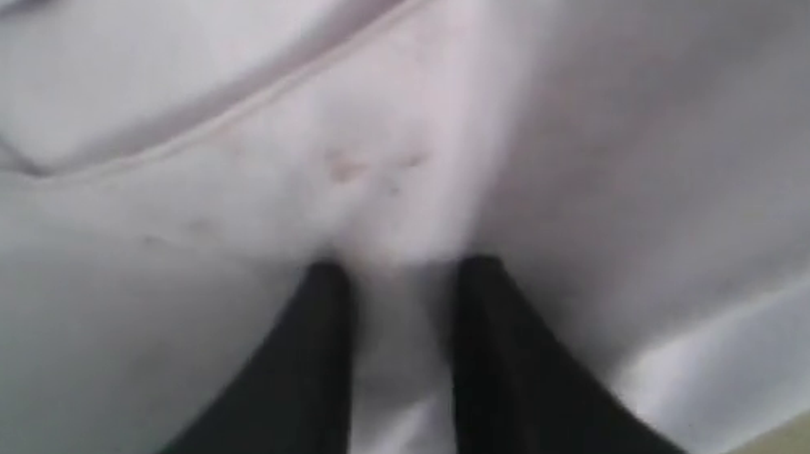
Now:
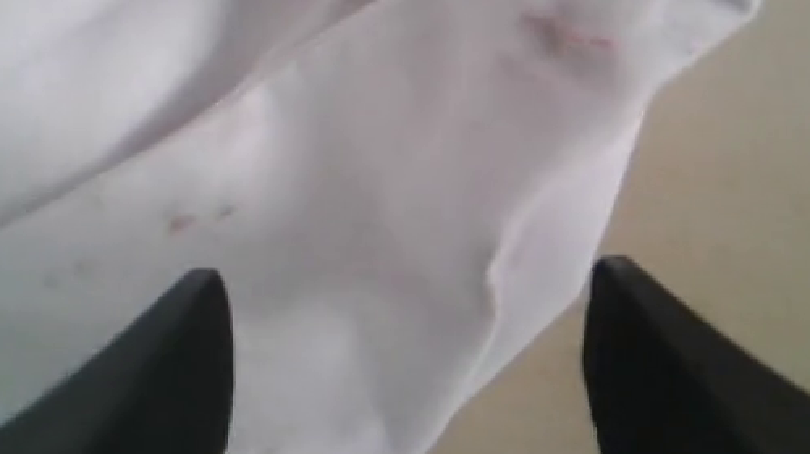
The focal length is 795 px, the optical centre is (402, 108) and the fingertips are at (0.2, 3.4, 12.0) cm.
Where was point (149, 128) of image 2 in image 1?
[312, 34]
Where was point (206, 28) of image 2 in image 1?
out of view
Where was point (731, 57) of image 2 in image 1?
out of view
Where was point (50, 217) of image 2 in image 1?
[165, 154]
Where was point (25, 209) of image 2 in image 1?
[130, 139]
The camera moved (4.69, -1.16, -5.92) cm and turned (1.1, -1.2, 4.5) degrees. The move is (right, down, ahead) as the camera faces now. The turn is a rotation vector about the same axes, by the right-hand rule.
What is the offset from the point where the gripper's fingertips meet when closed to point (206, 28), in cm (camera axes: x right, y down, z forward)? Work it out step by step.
Match in image 1: out of view, so can't triangulate
Depth by eye: about 17.8 cm
Right of the camera = (x - centre x) * depth / focal length = (206 - 402) * 17.8 / 795 = -4.4 cm
Down from the camera = (y - centre y) * depth / focal length = (28 - 108) * 17.8 / 795 = -1.8 cm
Offset = (right, down, depth) - fingertips = (-4.4, -1.8, 17.8) - (0.2, 3.4, 12.0) = (-4.6, -5.2, 5.8) cm
Between the fingers? no
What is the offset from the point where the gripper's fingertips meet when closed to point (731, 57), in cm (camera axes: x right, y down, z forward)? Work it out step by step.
Match in image 1: out of view, so can't triangulate
Depth by eye: about 15.2 cm
Right of the camera = (x - centre x) * depth / focal length = (731 - 402) * 15.2 / 795 = 6.3 cm
Down from the camera = (y - centre y) * depth / focal length = (57 - 108) * 15.2 / 795 = -1.0 cm
Offset = (right, down, depth) - fingertips = (6.3, -1.0, 15.2) - (0.2, 3.4, 12.0) = (6.1, -4.4, 3.2) cm
Between the fingers? no
